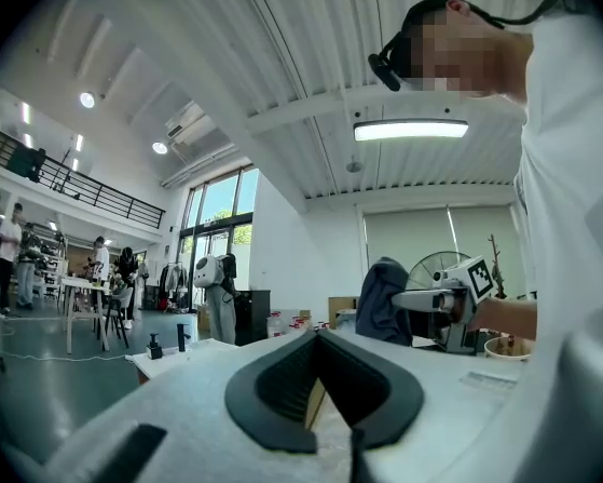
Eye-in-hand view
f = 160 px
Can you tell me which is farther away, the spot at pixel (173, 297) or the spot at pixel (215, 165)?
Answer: The spot at pixel (215, 165)
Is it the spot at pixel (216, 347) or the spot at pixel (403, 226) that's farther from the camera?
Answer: The spot at pixel (403, 226)
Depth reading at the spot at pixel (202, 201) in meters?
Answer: 5.20 m
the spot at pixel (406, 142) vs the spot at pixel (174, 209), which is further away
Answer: The spot at pixel (174, 209)
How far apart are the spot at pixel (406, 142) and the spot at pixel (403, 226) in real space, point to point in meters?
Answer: 1.58 m
